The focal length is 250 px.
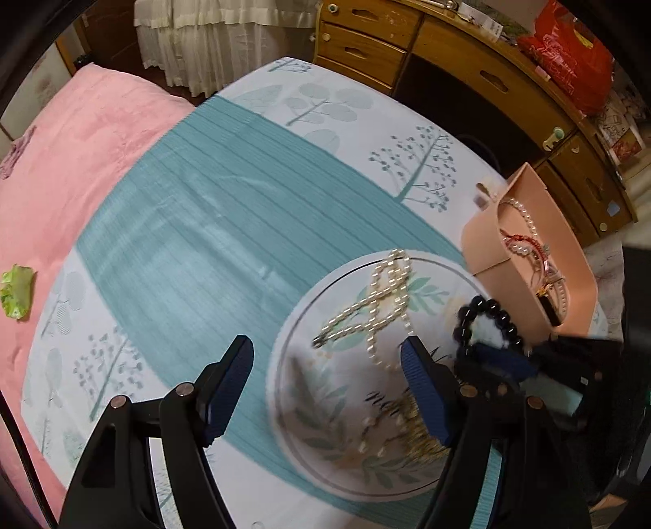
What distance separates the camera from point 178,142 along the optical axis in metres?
0.20

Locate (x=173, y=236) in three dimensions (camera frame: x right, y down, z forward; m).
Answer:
(-0.120, -0.032, 0.173)

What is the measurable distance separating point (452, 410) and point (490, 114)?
0.84 meters

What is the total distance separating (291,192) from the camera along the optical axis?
19.0 cm

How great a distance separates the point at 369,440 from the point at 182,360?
0.14 m

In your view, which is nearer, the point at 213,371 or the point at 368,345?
the point at 213,371

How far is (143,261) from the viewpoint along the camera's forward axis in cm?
16.5

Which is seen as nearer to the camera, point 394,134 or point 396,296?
point 396,296

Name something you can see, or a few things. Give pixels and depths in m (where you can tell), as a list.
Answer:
- teal-and-white tree-print cloth [227,211]: 0.182 m
- pink quilt [61,170]

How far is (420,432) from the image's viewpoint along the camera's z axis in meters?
0.15

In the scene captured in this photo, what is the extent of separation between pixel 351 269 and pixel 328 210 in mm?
49

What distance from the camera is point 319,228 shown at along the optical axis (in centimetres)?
18.4

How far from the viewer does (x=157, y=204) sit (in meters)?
0.18

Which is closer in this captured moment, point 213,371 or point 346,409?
point 213,371

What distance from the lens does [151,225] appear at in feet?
0.57

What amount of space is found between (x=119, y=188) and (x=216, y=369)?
22.7 centimetres

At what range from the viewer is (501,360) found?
13.6 cm

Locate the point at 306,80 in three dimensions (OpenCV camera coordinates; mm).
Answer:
(-20, -234, 232)
